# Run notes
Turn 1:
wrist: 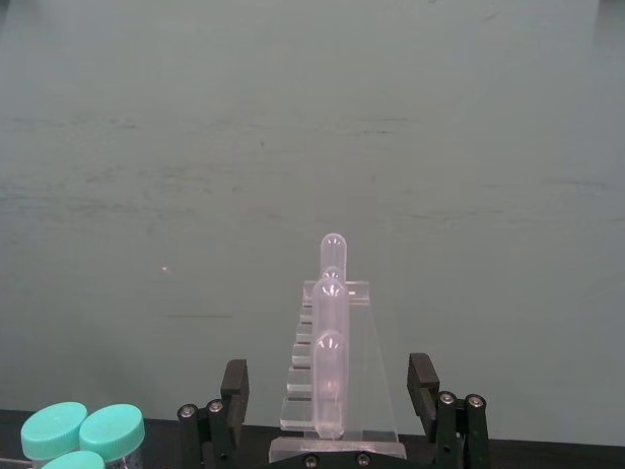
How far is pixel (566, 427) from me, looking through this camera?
68.8 cm
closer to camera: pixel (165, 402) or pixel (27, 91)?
Pixel (27, 91)
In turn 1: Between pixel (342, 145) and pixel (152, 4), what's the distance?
32.8 cm
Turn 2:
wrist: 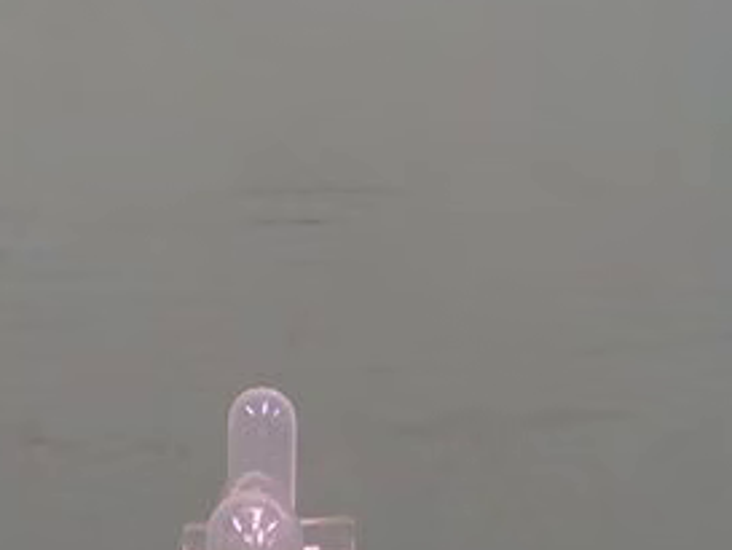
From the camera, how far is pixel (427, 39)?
60.1 cm
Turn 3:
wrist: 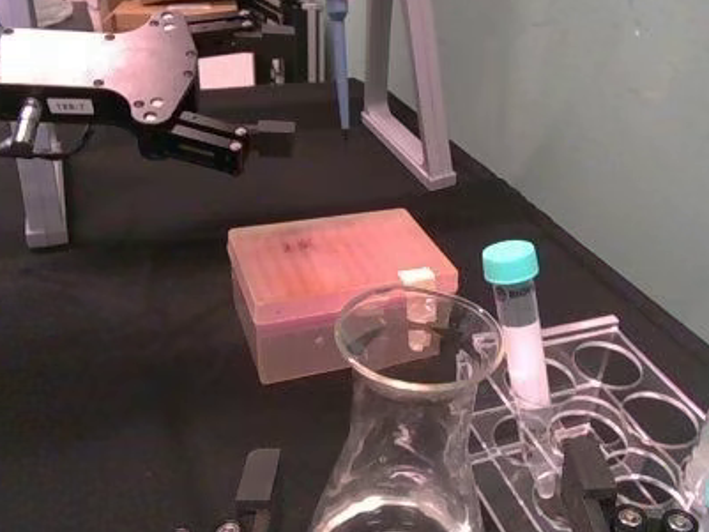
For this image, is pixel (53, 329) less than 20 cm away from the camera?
No
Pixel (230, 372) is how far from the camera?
39.1 cm
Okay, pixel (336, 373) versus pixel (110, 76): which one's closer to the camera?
Pixel (110, 76)
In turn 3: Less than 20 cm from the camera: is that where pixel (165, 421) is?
No
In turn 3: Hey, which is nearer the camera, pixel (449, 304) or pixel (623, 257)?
Pixel (449, 304)
